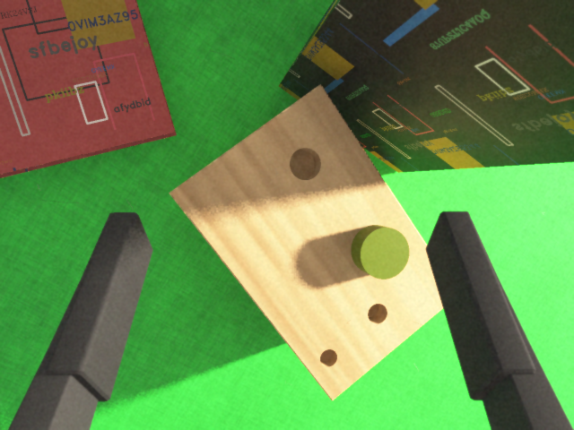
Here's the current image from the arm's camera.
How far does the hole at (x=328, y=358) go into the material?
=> About 0.2in.
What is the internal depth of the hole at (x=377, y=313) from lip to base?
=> About 0.3in.
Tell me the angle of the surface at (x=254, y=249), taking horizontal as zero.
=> About 0°.
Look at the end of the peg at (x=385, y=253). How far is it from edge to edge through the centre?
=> About 0.7in.
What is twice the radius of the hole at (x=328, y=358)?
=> About 0.3in.
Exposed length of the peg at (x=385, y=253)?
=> About 0.4in.
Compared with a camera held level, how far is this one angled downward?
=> About 78°.
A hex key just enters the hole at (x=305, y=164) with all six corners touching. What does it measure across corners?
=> About 0.4in.
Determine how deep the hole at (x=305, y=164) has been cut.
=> About 0.3in.
